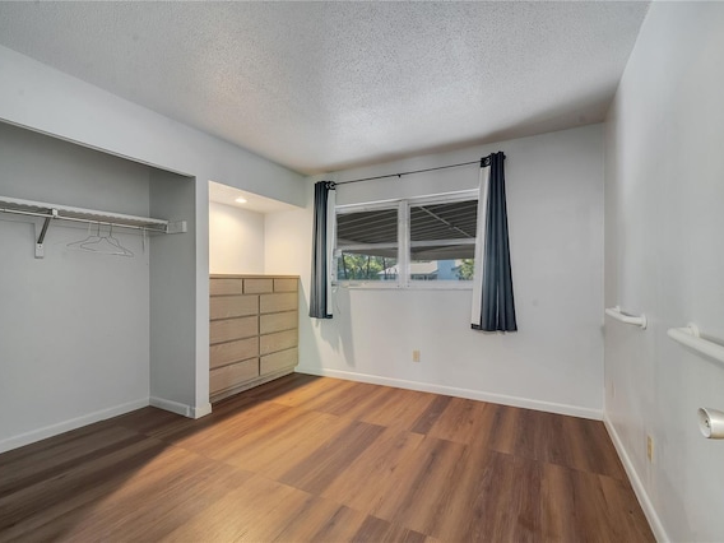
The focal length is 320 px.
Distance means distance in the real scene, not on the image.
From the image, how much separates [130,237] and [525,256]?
3.58 metres

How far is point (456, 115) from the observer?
2.50 m

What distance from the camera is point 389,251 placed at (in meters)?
3.62

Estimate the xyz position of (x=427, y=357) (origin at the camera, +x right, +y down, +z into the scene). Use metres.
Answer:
(0.68, 0.88, 3.30)

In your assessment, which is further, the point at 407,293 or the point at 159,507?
the point at 407,293

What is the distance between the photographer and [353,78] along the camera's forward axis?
204 cm

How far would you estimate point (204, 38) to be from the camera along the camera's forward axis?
173 centimetres

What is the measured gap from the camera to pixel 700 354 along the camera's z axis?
1.04 metres

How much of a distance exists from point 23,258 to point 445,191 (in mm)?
3434

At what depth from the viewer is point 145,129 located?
2485mm

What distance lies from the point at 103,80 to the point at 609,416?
422cm

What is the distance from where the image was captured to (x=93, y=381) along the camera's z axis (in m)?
2.72

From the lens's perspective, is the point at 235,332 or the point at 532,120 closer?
the point at 532,120

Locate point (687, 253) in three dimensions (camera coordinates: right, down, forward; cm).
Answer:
(116, -7, 111)

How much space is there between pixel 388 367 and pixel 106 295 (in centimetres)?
269

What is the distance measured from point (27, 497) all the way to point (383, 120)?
3210mm

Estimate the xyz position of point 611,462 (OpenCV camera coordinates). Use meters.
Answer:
(1.58, 1.20, 2.00)

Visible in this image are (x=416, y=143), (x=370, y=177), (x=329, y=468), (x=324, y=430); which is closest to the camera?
(x=329, y=468)

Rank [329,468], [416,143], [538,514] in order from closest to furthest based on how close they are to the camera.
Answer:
[538,514]
[329,468]
[416,143]

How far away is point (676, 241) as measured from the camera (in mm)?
1206

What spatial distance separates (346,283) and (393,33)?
2.58 m

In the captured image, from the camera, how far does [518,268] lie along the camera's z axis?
2.91m

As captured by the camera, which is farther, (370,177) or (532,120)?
(370,177)
